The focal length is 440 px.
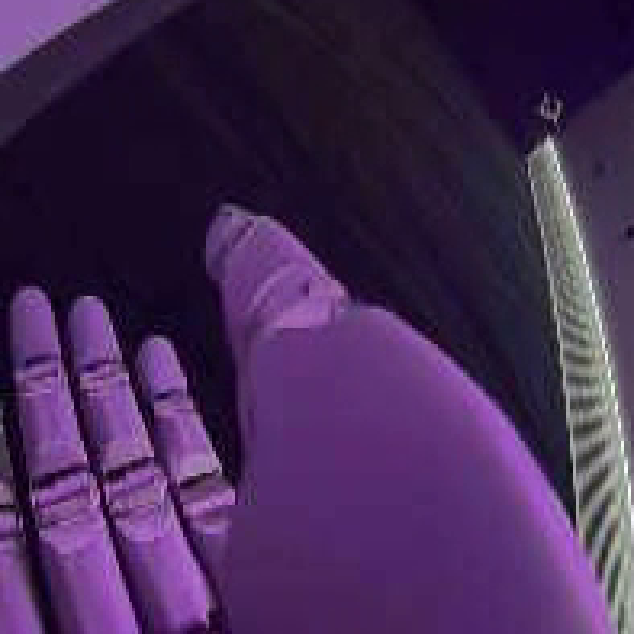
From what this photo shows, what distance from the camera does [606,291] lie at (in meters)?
1.987

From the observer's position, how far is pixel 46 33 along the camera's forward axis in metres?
0.198

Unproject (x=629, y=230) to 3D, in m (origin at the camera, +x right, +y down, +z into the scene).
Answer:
(1.686, -0.415, 2.003)

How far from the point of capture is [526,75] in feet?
8.525

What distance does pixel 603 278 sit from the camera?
6.690ft

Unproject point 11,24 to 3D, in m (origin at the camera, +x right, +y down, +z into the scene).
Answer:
(-0.144, -0.118, 0.162)

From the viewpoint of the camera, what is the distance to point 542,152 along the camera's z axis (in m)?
2.806

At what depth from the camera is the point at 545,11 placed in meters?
2.353

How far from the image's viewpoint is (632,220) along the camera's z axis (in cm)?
200.2

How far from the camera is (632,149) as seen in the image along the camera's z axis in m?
2.171

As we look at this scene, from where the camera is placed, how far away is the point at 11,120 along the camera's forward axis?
0.225 m
